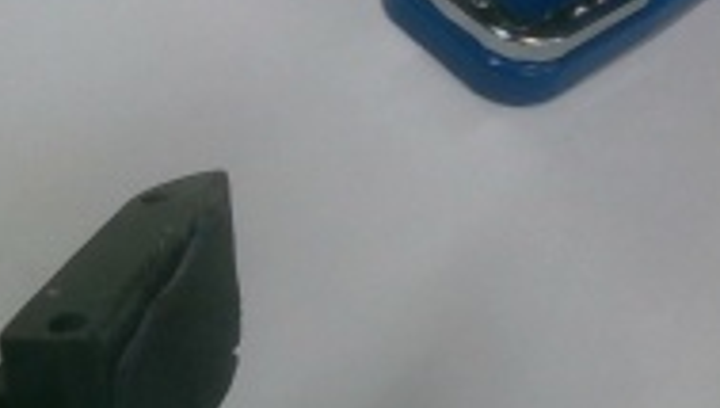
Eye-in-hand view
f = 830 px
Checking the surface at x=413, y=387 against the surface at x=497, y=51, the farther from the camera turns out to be the surface at x=497, y=51.
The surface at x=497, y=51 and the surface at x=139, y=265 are 0.13 m apart.
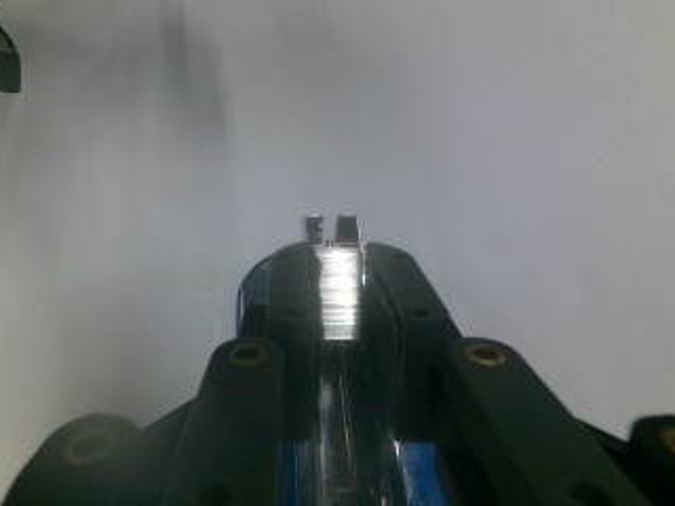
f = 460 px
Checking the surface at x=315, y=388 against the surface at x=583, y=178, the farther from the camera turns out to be the surface at x=583, y=178.
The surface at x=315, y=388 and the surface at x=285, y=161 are 0.12 m apart.
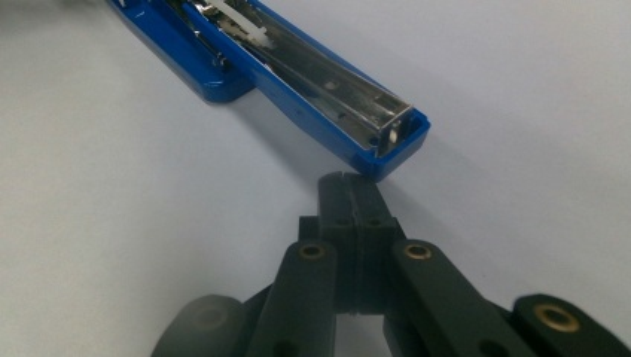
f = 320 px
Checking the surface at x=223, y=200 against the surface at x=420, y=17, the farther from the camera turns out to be the surface at x=420, y=17.
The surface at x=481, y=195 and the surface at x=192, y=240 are 0.11 m apart.
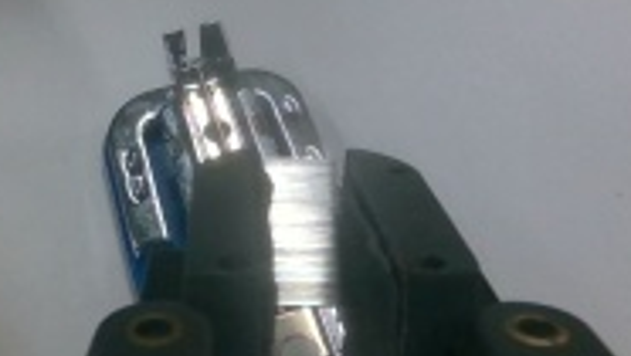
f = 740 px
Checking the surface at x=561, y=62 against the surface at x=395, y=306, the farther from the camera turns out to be the surface at x=561, y=62.
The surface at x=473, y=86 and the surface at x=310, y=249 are 0.14 m apart.
